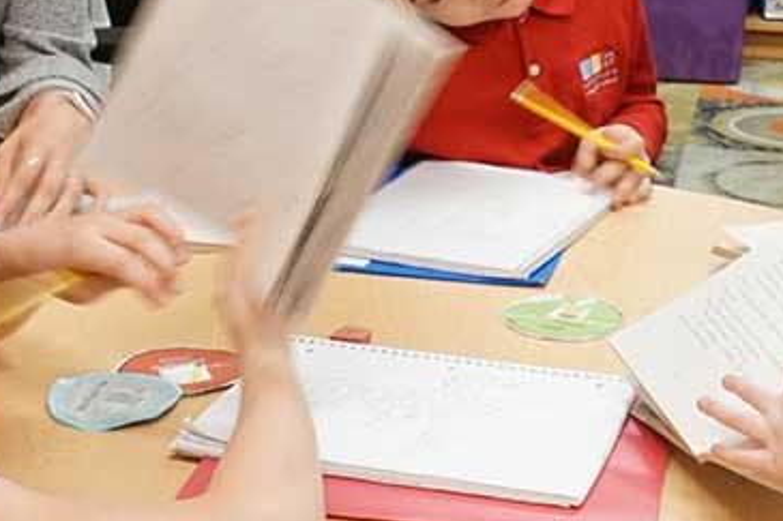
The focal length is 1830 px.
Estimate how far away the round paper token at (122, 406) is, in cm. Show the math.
Edge pixels: (46, 407), (181, 396)
Real size ≈ 9.8 cm
Size in the image = √((181 − 46)² + (407 − 396)²) = 135 px
Distance from the camera = focal length × real size ÷ size in the image = 1830 × 9.8 ÷ 135 = 132.8 cm
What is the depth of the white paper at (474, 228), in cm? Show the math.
Edge pixels: (340, 263), (608, 197)
Real size ≈ 26.3 cm
Size in the image = √((608 − 340)² + (263 − 197)²) = 276 px
Distance from the camera = focal length × real size ÷ size in the image = 1830 × 26.3 ÷ 276 = 174.4 cm
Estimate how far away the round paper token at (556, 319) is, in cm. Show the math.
Edge pixels: (503, 316), (622, 322)
Real size ≈ 9.8 cm
Size in the image = √((622 − 503)² + (322 − 316)²) = 119 px
Distance from the camera = focal length × real size ÷ size in the image = 1830 × 9.8 ÷ 119 = 150.7 cm
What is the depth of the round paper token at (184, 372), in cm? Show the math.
Edge pixels: (116, 370), (237, 370)
Real size ≈ 9.2 cm
Size in the image = 237 − 116 = 121 px
Distance from the camera = focal length × real size ÷ size in the image = 1830 × 9.2 ÷ 121 = 139.1 cm
